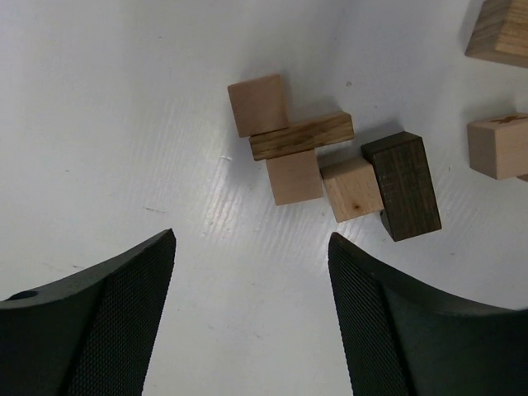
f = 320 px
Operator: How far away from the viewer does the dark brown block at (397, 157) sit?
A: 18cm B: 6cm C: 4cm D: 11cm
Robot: A
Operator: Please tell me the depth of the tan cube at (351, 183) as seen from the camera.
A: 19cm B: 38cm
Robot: A
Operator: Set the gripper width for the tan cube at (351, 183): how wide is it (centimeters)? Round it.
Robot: 3cm.
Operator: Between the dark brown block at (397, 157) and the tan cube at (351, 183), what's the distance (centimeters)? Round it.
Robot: 3cm.
